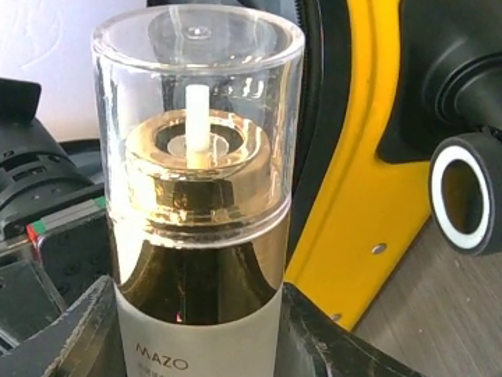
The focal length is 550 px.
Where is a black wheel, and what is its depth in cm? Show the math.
Location: (473, 175)
Edges: (476, 133), (476, 254)
Size in the image = 254 - 133 = 121 px
Actual size ≈ 5.1 cm
Distance from the camera = focal length × actual size / size in the image = 550 × 5.1 / 121 = 23.2 cm
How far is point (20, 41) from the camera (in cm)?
64.6
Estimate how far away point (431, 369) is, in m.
0.357
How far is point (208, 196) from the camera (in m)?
0.097
